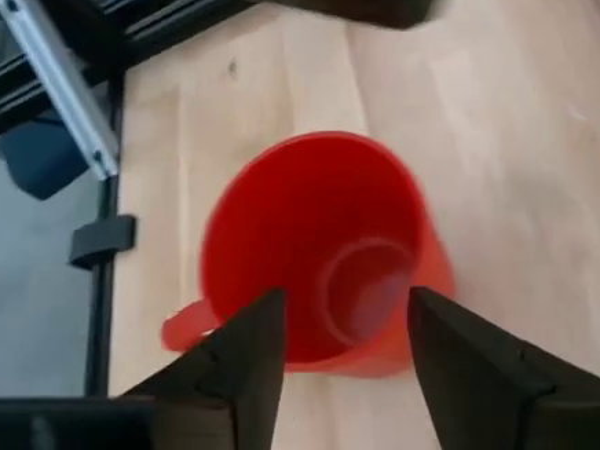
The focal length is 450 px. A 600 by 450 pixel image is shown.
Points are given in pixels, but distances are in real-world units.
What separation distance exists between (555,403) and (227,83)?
12.84 inches

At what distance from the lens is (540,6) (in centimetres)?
25.3

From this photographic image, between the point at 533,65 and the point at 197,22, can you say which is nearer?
the point at 533,65

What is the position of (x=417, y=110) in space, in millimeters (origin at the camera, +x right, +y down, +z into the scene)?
(70, -68, 263)

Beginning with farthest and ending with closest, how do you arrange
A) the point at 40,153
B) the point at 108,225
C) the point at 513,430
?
the point at 40,153
the point at 108,225
the point at 513,430

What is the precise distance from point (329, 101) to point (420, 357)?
0.226m

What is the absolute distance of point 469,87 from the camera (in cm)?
25.4

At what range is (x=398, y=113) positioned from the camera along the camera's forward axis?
268 millimetres

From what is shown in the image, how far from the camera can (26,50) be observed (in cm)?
32.9

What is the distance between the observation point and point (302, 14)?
335 millimetres

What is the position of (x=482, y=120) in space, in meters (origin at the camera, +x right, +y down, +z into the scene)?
(0.101, -0.058, 0.243)

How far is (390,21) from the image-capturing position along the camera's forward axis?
0.081 metres

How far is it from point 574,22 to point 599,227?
12.1cm

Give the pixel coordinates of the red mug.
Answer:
[315, 253]

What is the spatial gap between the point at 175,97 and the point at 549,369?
1.147 feet

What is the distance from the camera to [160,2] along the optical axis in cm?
39.4

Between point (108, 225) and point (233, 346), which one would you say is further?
point (108, 225)

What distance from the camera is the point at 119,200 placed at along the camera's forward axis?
34.7 cm
